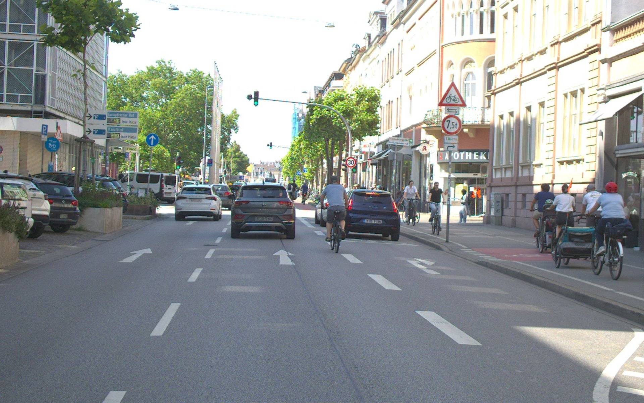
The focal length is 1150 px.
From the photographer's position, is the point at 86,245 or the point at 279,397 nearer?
the point at 279,397

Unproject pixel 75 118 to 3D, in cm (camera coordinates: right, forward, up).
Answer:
(-1404, 6602, 451)

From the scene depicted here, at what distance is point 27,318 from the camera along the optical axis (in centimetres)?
1273

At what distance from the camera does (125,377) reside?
9.04 metres

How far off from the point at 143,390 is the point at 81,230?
80.3ft

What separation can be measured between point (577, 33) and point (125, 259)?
72.6 feet

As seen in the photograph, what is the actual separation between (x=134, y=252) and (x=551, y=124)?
22521 millimetres

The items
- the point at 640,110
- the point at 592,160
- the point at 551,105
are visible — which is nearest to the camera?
the point at 640,110

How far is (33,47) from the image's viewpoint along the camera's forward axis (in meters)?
68.7

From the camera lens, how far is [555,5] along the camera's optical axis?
141ft

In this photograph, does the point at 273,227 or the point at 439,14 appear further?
the point at 439,14

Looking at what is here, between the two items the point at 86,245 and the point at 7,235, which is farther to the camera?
the point at 86,245

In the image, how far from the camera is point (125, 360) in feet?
32.6

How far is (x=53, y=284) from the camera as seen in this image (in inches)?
658

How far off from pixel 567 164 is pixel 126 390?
32.9 m

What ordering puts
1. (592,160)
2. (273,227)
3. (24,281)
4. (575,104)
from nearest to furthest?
(24,281) → (273,227) → (592,160) → (575,104)

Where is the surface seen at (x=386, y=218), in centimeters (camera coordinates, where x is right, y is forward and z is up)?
(199, 3405, -61)

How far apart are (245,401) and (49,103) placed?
63098mm

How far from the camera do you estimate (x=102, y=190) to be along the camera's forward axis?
3389 centimetres

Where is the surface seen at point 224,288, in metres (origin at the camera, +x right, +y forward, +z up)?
(-1.37, 16.56, -1.30)

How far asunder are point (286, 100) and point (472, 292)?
48612 millimetres

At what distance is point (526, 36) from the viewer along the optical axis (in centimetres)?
4785

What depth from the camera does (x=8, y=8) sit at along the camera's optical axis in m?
68.6
